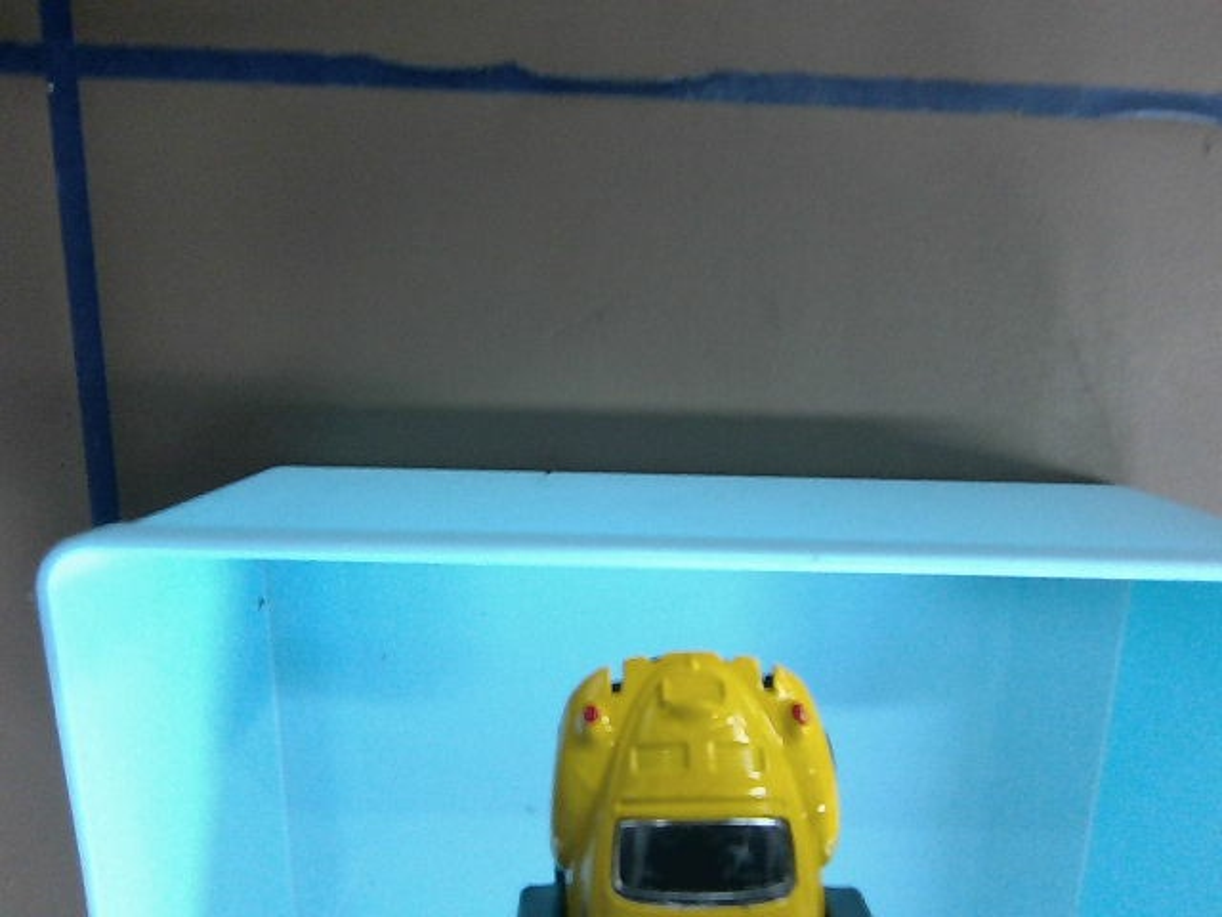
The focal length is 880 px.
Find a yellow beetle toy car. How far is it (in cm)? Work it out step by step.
Position in the image: (694, 803)
Endpoints: (556, 785), (835, 785)
Size in pixels = 835 - 556 = 279 px
Real size ≈ 4.3 cm
Depth = focal length × real size / size in pixels = 880 × 4.3 / 279 = 13.6 cm
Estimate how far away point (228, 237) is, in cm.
28.2
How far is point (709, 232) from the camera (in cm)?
28.0
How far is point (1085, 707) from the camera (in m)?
0.313
